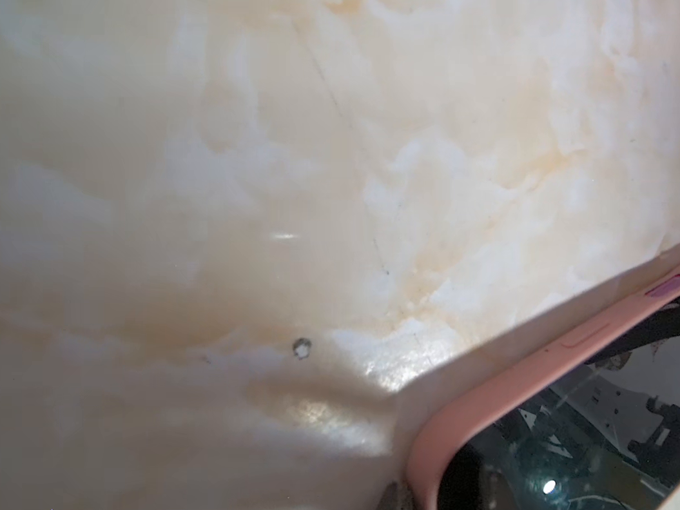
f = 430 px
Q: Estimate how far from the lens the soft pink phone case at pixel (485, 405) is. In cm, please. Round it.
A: approx. 9 cm
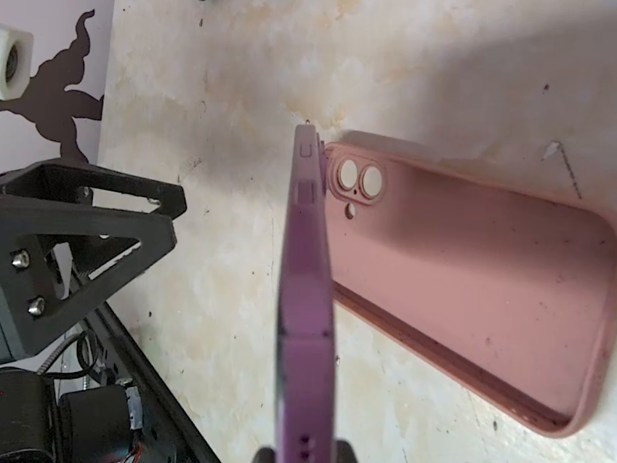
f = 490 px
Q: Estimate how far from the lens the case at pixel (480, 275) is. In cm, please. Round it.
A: approx. 19 cm
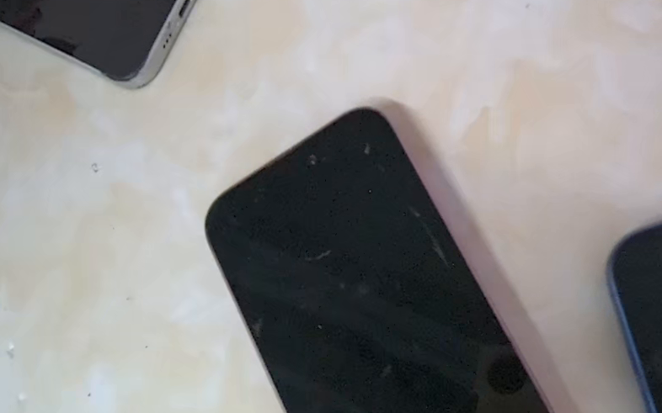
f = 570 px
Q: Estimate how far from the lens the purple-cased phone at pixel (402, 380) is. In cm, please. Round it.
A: approx. 17 cm
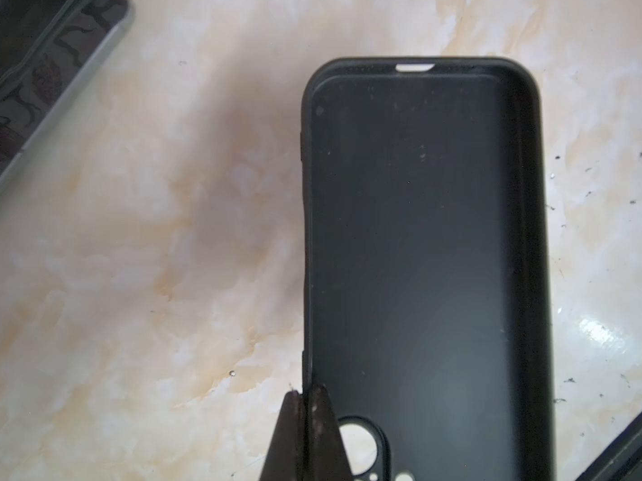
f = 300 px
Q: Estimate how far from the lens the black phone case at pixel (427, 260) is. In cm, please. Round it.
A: approx. 10 cm
